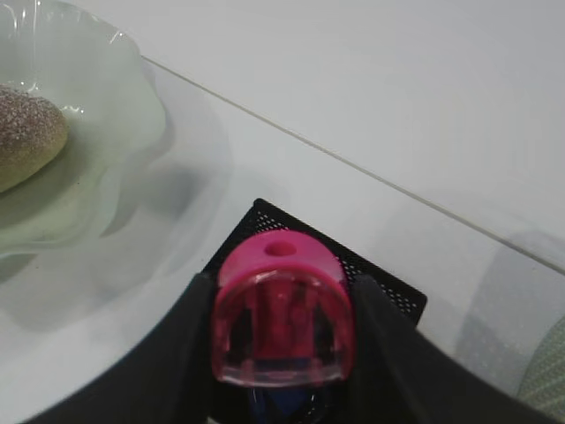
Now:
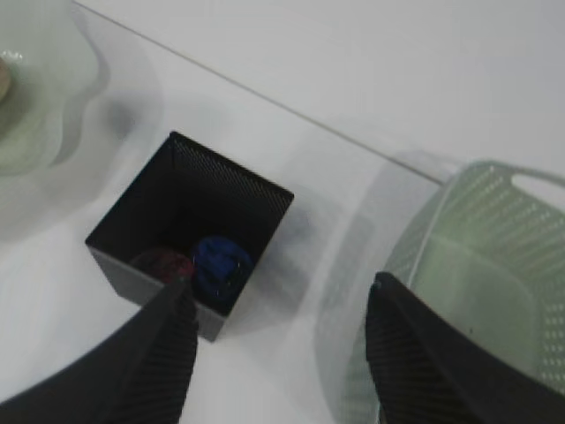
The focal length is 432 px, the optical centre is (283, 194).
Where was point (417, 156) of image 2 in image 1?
[538, 241]
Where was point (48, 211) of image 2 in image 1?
[91, 292]
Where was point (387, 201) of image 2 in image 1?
[506, 298]
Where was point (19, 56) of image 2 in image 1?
[80, 111]
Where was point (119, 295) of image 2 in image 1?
hidden
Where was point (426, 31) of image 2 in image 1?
[530, 95]
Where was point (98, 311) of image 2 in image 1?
out of view
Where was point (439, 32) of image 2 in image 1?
[544, 96]
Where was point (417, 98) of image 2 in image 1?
[529, 170]
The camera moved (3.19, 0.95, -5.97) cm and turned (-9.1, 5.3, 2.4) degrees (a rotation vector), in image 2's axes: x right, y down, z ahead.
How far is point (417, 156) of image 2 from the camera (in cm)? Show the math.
Same point in image 1: (538, 241)
Lens distortion: small
With the camera's turn undone = (538, 241) rotated by (9.1, -5.3, -2.4) degrees = (486, 162)
Parallax in x = 486 - 417 = 69 px
Pixels from centre = 486 - 283 = 203 px
Depth = (focal length * move right - pixels from centre * move ahead) / parallax = (432 * 3.19 - 203 * (-5.97)) / 69 = (1378.08 - (-1211.91)) / 69 = 2589.99 / 69 = 37.5 cm
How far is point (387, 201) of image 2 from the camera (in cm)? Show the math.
Same point in image 1: (506, 298)
Lens distortion: small
With the camera's turn undone = (506, 298) rotated by (9.1, -5.3, -2.4) degrees = (456, 217)
Parallax in x = 456 - 387 = 69 px
Pixels from centre = 456 - 283 = 173 px
Depth = (focal length * move right - pixels from centre * move ahead) / parallax = (432 * 3.19 - 173 * (-5.97)) / 69 = (1378.08 - (-1032.81)) / 69 = 2410.89 / 69 = 34.9 cm
